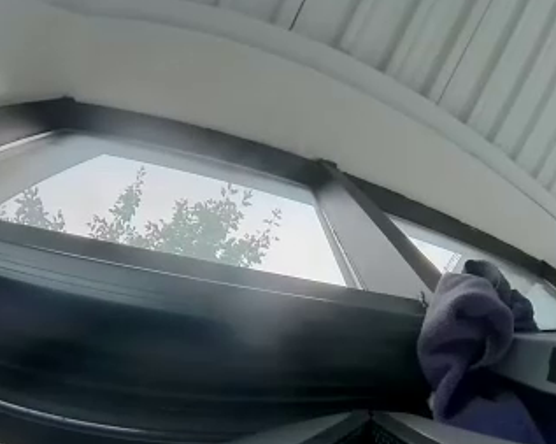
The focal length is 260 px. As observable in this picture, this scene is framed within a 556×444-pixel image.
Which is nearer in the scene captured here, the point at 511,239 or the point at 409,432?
the point at 409,432

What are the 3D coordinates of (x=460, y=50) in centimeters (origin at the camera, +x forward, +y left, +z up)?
(98.9, -76.1, 86.6)

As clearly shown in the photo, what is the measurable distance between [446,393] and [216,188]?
33.33 inches

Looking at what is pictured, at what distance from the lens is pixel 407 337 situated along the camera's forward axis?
0.448 ft

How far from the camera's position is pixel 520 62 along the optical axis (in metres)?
0.968

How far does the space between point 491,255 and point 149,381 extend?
1542mm

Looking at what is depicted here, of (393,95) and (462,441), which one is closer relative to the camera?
(462,441)

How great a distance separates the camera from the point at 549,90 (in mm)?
994

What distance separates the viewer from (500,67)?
99.5 centimetres

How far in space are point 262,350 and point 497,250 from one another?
155.6 cm

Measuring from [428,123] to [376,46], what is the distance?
1.313ft

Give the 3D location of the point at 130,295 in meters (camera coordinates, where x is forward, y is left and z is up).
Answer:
(0.123, 0.071, -0.031)

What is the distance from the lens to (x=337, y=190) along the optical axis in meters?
0.659

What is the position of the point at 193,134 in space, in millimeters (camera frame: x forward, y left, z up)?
(916, 281, 290)

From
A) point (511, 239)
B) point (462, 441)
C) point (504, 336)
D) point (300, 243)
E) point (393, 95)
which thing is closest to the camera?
point (462, 441)

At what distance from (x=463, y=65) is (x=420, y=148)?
546 mm

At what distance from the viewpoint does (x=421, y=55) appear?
1.020 meters

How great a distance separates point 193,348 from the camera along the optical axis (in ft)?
0.383

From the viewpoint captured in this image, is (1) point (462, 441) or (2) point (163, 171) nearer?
(1) point (462, 441)

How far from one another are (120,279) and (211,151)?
81.6 cm

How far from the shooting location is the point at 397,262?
31.2cm

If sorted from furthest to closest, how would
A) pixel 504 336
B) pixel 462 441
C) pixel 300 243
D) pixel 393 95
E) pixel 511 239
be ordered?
pixel 511 239 > pixel 393 95 > pixel 300 243 > pixel 504 336 > pixel 462 441

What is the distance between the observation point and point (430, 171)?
1012 millimetres
